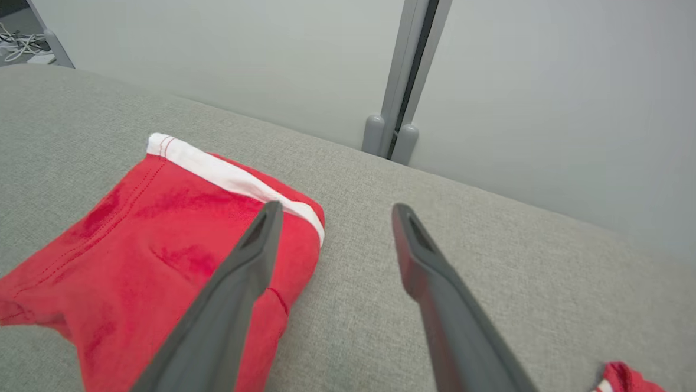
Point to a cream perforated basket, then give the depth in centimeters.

Not in the image

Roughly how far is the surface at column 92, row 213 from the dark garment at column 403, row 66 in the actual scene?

Not in the image

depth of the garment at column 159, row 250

17.1 centimetres

